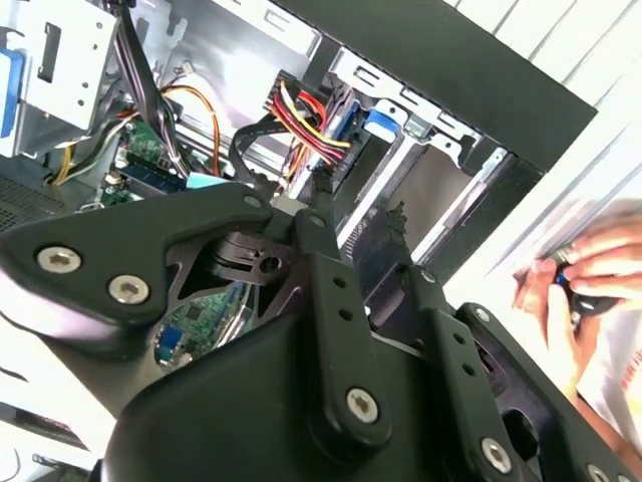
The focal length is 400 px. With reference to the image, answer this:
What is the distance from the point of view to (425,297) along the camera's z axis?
112 millimetres

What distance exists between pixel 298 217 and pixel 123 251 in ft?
0.181

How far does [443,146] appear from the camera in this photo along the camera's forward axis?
0.694 ft

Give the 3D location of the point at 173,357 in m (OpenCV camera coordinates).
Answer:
(-0.172, 0.140, 0.466)

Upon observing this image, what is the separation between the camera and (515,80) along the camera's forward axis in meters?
0.181

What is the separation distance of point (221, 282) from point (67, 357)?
4.9cm

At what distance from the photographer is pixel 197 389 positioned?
0.199 feet

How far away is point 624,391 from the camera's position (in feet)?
1.846

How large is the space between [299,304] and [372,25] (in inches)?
5.46

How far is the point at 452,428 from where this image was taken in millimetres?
70

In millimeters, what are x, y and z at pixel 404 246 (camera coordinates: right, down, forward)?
(29, 3, 136)

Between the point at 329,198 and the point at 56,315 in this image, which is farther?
the point at 329,198

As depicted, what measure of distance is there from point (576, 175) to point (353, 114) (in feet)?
0.927

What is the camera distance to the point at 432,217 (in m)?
0.274

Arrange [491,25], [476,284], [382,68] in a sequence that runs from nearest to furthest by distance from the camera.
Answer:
1. [382,68]
2. [491,25]
3. [476,284]

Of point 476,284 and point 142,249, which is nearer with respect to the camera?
point 142,249

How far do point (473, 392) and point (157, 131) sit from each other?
27.8 cm

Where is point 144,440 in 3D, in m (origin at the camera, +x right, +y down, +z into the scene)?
(-0.023, 0.026, 0.052)

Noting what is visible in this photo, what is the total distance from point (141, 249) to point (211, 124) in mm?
316

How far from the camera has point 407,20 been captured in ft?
0.559

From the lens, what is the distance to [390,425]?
0.206 feet

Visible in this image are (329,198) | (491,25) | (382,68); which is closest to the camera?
(329,198)

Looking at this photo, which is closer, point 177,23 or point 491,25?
point 177,23
